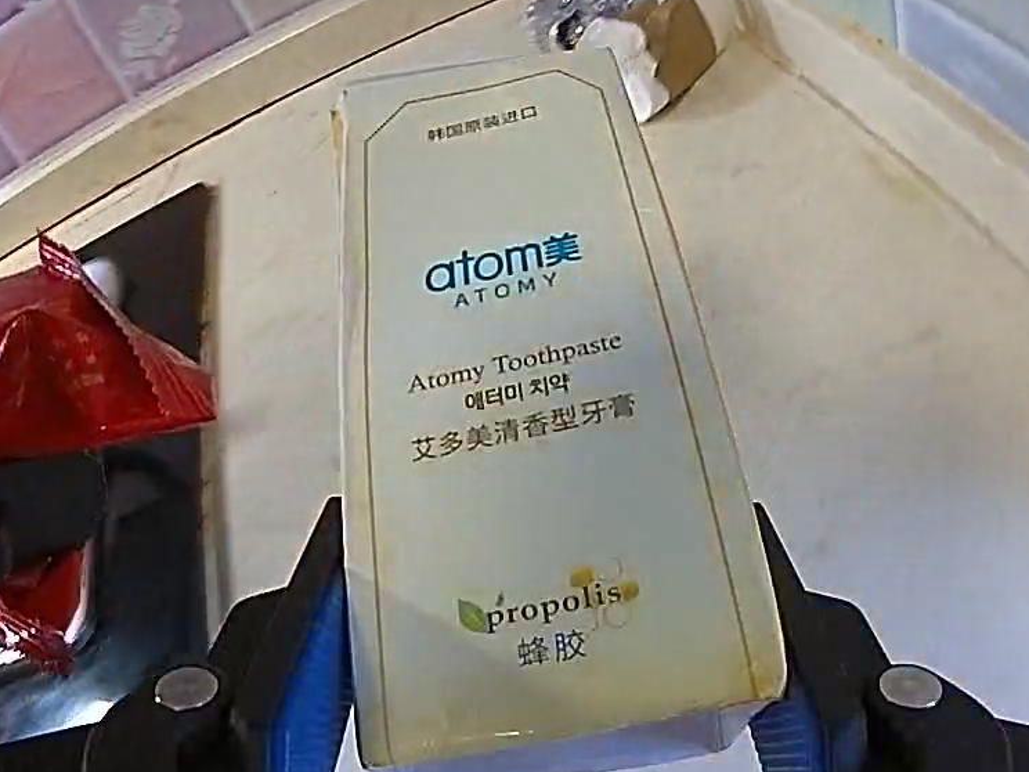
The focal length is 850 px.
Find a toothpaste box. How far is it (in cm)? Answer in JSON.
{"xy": [556, 570], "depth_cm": 9.5}
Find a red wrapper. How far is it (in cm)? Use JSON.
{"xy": [40, 371], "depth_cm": 12.7}
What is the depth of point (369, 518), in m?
0.101
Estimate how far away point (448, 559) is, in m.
0.097
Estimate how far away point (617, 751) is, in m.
0.091
